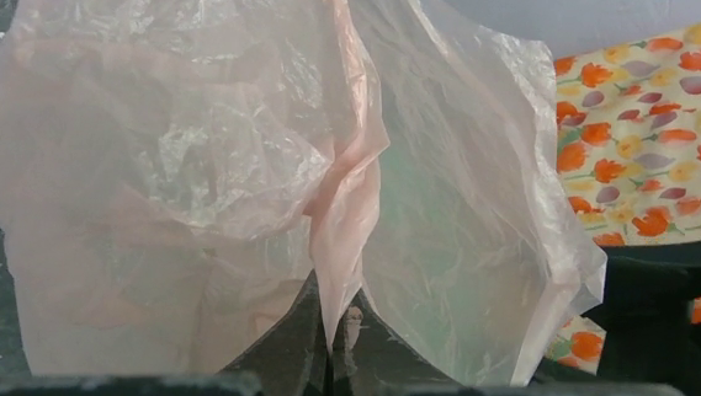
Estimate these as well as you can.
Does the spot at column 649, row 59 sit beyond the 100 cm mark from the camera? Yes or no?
no

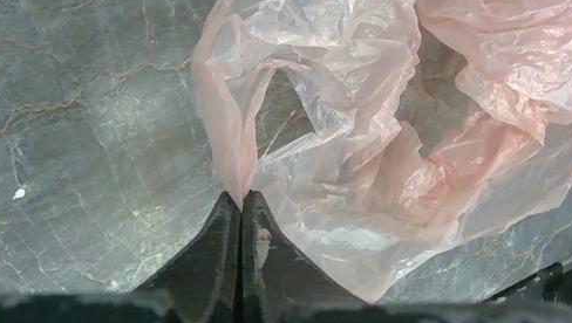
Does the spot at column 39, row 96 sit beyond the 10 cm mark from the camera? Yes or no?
yes

